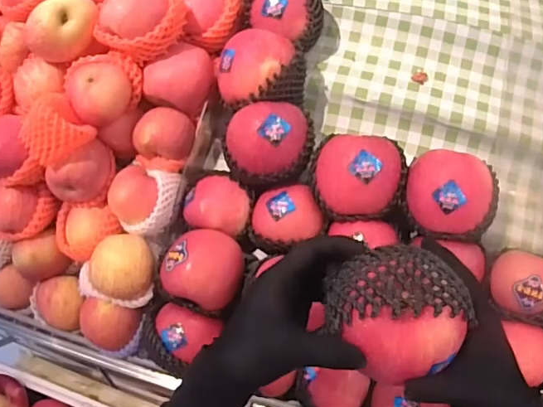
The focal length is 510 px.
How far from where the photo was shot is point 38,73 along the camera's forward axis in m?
0.606

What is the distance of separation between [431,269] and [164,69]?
407 millimetres

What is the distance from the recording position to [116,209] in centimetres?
61.1

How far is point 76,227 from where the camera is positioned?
0.642m

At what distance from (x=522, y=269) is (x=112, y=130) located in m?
0.517

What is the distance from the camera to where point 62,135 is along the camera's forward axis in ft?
1.794

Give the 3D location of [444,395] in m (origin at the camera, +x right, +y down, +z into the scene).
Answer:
(0.127, 0.137, 0.341)

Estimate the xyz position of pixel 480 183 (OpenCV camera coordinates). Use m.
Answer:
(0.225, -0.030, 0.528)

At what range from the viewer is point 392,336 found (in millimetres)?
330

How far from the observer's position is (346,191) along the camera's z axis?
1.820 ft

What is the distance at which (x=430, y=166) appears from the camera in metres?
0.542

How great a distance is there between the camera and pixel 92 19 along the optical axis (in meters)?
0.579

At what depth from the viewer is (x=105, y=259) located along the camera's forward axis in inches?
23.12

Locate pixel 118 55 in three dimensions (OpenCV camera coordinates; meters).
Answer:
(-0.185, -0.187, 0.591)
